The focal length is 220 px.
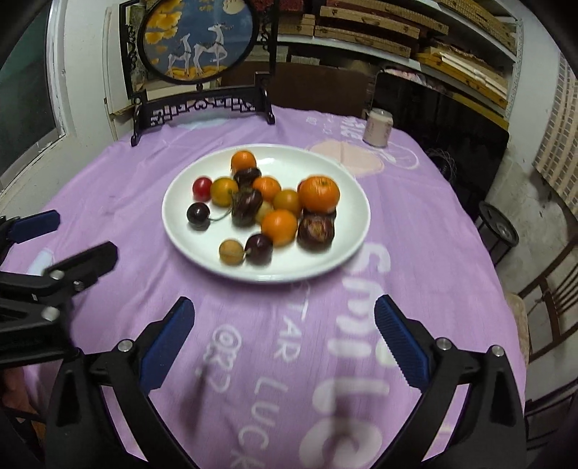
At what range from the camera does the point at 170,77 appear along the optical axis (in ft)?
1.319

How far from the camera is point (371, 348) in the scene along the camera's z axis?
17.1 cm

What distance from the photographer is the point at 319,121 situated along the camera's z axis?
22.52 inches

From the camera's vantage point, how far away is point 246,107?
54.8cm

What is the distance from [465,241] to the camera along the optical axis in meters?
0.268

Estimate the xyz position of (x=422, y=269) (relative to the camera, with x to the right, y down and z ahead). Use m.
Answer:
(0.167, 0.042, 0.235)

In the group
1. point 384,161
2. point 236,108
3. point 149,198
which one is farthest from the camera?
point 236,108

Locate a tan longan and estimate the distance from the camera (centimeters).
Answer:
(231, 251), 20.2 centimeters

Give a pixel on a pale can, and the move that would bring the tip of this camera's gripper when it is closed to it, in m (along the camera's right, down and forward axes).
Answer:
[376, 127], offset (0.214, -0.293, 0.323)

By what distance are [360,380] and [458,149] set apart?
1394 mm

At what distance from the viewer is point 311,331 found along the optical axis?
184 mm

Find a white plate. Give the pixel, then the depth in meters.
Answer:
(181, 188), 0.270 meters

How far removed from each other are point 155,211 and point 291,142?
12.27 inches

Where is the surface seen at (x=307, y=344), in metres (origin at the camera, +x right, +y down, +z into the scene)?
(0.018, 0.095, 0.176)

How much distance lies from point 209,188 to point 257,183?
63 mm

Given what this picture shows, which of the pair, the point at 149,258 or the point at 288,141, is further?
the point at 288,141

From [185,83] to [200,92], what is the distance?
5.0 centimetres

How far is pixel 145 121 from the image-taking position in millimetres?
467

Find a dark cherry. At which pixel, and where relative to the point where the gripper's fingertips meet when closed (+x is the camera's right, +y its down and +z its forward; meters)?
(258, 248), offset (-0.027, -0.024, 0.077)

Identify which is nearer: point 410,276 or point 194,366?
point 194,366

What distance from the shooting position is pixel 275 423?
0.411 ft
